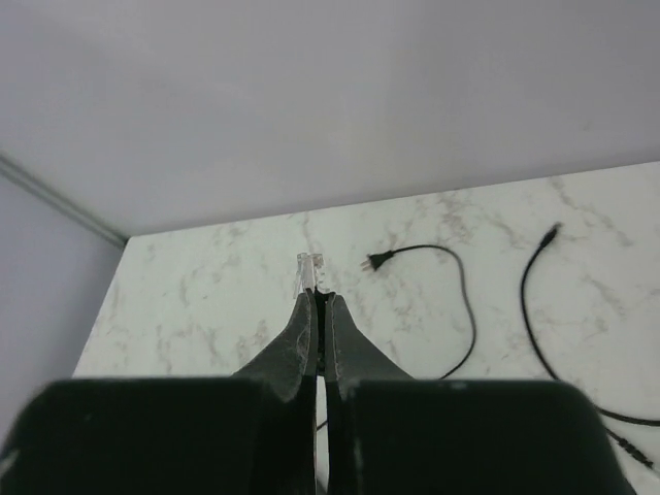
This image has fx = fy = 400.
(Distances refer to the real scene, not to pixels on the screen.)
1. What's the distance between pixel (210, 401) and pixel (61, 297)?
approx 100.3 centimetres
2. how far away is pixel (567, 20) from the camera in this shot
Pixel (567, 20) sits about 42.3 centimetres away.
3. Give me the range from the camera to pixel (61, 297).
Estimated at 85.8 centimetres.
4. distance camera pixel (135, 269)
Estimated at 90.1 centimetres.
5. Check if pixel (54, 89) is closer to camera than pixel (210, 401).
No
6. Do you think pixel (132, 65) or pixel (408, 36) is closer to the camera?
Pixel (408, 36), by the look of it.
